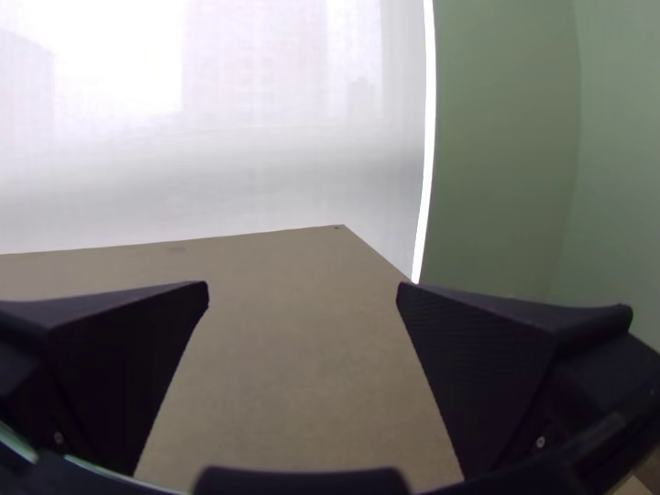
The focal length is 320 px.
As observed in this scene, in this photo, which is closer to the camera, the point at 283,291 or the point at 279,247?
the point at 283,291

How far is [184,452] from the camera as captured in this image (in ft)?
0.567

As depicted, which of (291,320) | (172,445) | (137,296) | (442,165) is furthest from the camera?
(442,165)

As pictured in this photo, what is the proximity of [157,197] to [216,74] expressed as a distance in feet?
0.862

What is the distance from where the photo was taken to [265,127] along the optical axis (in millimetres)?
567

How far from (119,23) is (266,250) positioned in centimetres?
52.5

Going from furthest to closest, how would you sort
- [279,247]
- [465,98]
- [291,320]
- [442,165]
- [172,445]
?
[442,165], [465,98], [279,247], [291,320], [172,445]

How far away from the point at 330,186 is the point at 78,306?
0.636 meters

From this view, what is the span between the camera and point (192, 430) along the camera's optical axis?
0.193 meters

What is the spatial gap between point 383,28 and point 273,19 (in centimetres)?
25.3

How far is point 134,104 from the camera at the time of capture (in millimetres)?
453

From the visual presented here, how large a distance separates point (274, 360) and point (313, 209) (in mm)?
435

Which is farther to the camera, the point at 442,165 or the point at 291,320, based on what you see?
the point at 442,165

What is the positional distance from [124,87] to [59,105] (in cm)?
14.9

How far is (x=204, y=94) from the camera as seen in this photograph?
19.66 inches

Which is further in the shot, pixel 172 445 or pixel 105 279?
pixel 105 279

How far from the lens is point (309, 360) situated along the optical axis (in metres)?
0.283

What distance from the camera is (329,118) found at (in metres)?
0.610

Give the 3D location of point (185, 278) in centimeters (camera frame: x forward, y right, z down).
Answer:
(41.4, -20.3, 4.8)

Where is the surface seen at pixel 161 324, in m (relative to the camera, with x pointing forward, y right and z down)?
(0.076, -0.046, 0.023)

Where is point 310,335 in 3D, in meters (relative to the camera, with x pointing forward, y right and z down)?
(0.319, -0.019, 0.092)

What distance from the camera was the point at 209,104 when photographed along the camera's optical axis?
1.670 ft

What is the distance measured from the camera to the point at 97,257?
17.96 inches
